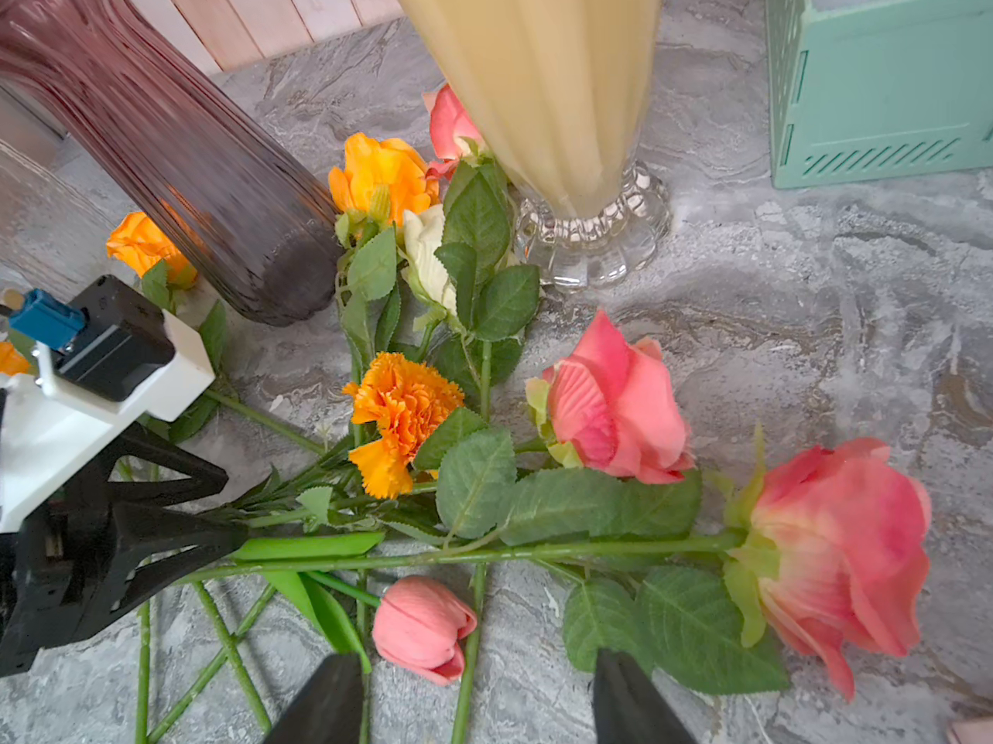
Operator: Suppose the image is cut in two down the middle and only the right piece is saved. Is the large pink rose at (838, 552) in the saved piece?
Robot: yes
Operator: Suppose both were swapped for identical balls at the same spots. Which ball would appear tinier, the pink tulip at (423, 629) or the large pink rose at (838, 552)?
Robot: the pink tulip
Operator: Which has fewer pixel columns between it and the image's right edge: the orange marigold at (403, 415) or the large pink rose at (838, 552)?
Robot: the large pink rose
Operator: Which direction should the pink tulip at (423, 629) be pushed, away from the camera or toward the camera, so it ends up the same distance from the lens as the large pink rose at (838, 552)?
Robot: toward the camera
